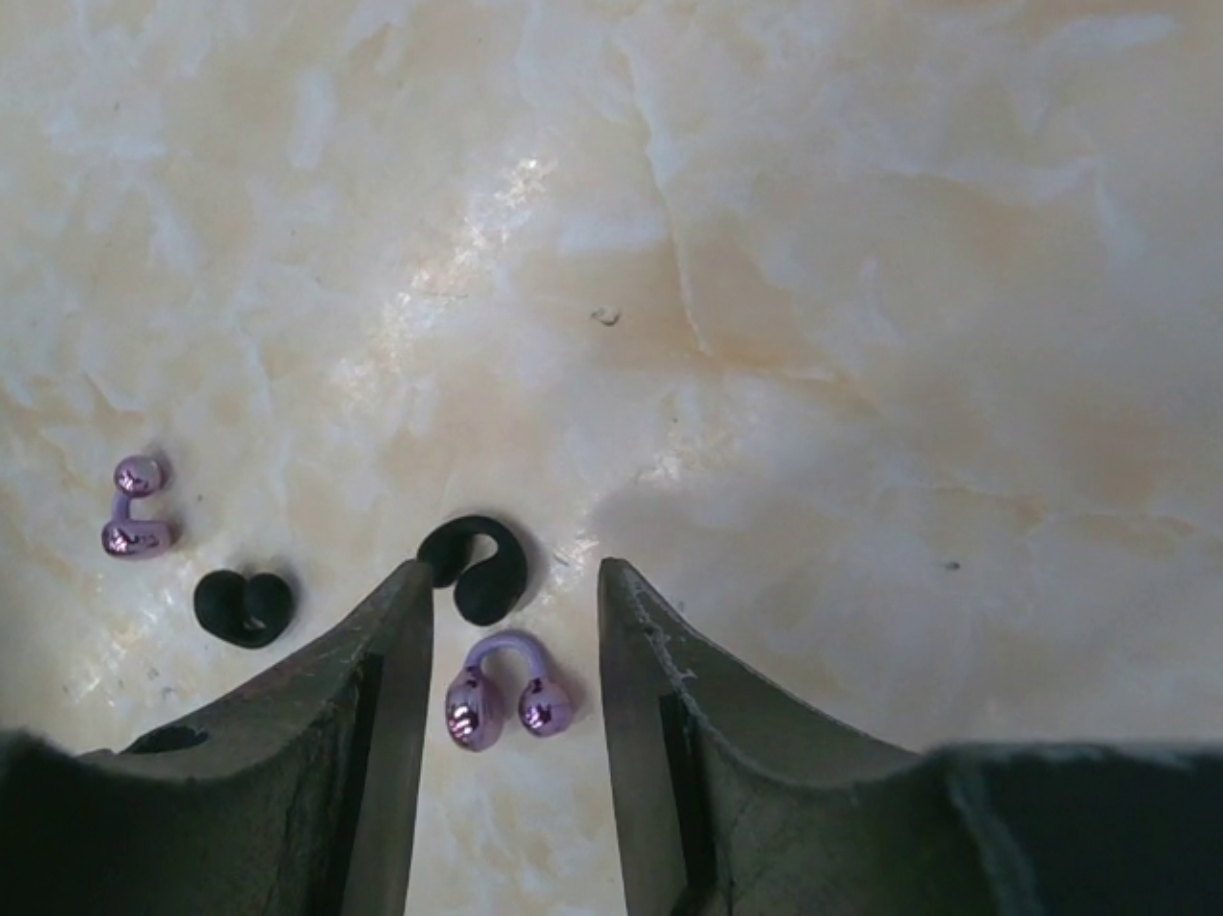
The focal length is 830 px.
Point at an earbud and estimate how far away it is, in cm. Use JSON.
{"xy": [139, 540], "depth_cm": 23.1}
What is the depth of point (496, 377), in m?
0.197
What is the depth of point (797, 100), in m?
0.166
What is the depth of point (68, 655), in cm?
26.4
